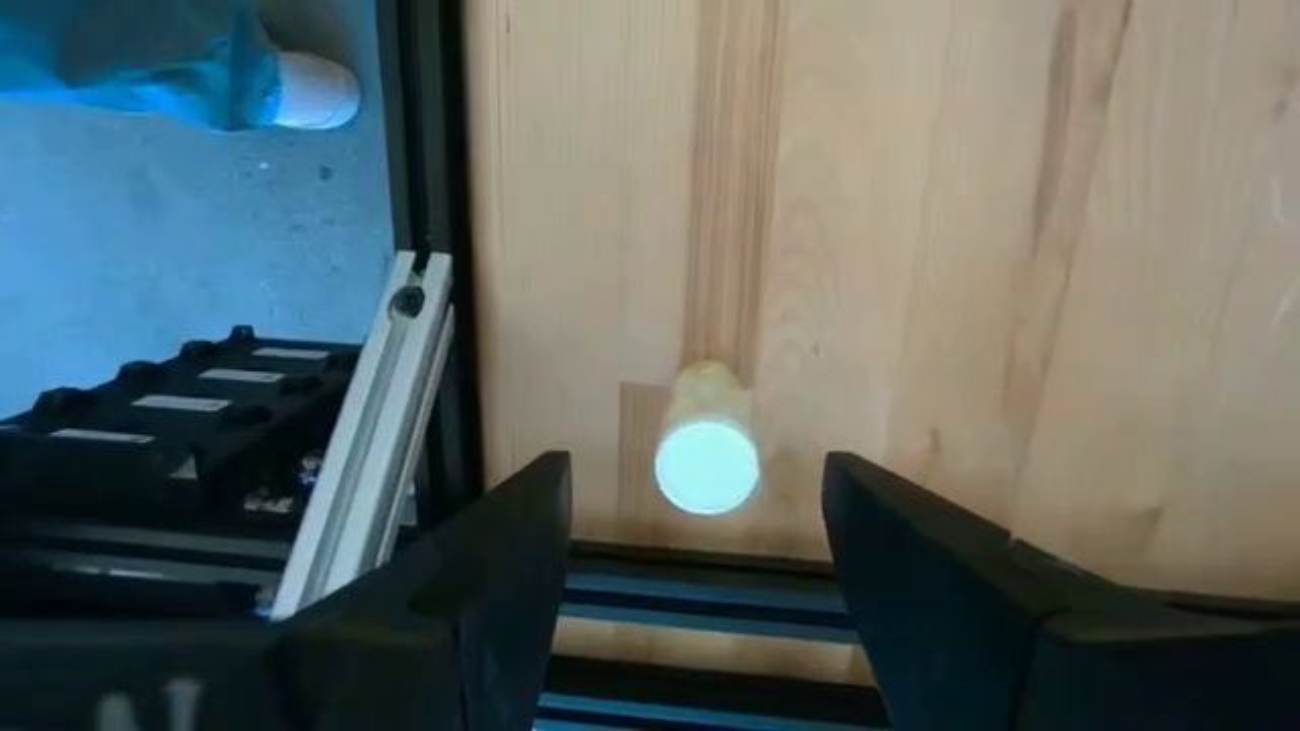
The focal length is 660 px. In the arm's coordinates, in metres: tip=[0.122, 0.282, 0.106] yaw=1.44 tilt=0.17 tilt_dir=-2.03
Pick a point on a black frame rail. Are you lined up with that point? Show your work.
Black frame rail: at (423, 163)
Going straight down, the gripper lands at: (735, 313)
Offset right in the picture ≈ -0.104 m
Offset up in the picture ≈ 0.048 m
Picture right, in the arm's axes = (cos(yaw), sin(yaw)) = (cos(1.44), sin(1.44)) = (0.130, 0.991)
Picture up, in the arm's axes = (-sin(yaw), cos(yaw)) = (-0.991, 0.130)
Move = offset right × picture right + offset up × picture up = -0.104 × (0.130, 0.991) + 0.048 × (-0.991, 0.130) = (-0.061, -0.097) m
Target = tip + move = (0.122, 0.282) + (-0.061, -0.097) = (0.061, 0.185) m
Distance to move = √((-0.061)² + (-0.097)²) = 0.115 m
Lined up (within 0.02 m)? 0.115 ≥ 0.02, so no
